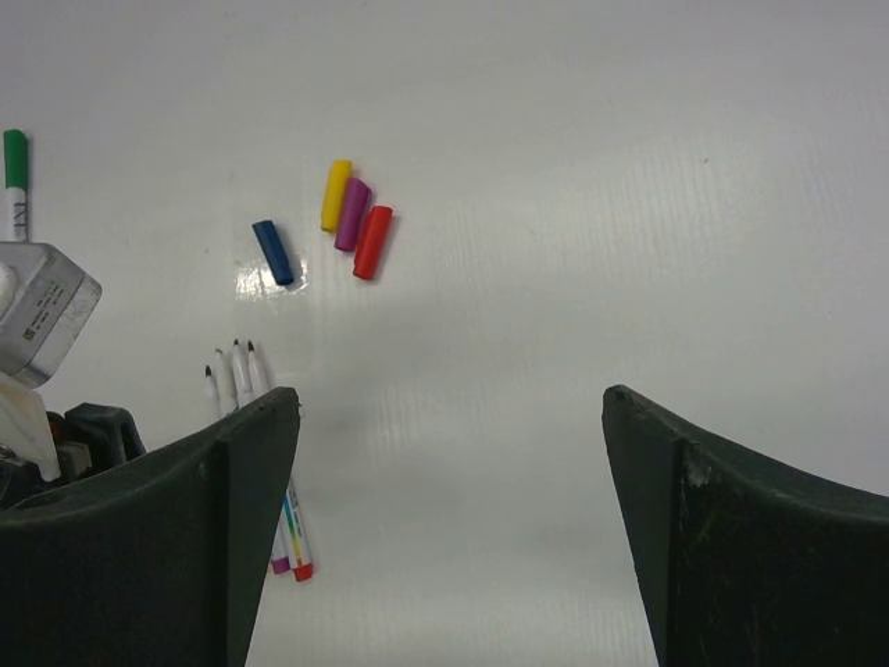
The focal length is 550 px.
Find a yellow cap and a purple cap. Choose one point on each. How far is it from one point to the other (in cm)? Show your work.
Yellow cap: pixel (341, 170), depth: about 31.4 cm
Purple cap: pixel (356, 200), depth: about 30.9 cm
Offset in the image plane: about 2.1 cm
Depth offset = 31.4 - 30.9 = 0.5 cm
Total distance = sqrt(offset in the image plane^2 + depth offset^2) = sqrt(2.1^2 + 0.5^2) = 2.2 cm
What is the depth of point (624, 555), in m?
0.265
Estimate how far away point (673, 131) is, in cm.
28.7
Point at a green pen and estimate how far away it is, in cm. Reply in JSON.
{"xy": [14, 160], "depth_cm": 36.5}
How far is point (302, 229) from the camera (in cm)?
32.3
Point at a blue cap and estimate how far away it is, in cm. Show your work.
Position in the image: (267, 235)
Edge pixels: (261, 220), (287, 283)
Apparent size = sqrt((287 - 261)^2 + (283 - 220)^2) = 68 px
Real size: about 4.1 cm
Depth = focal length * real size / apparent size = 550 * 4.1 / 68 = 33.2 cm
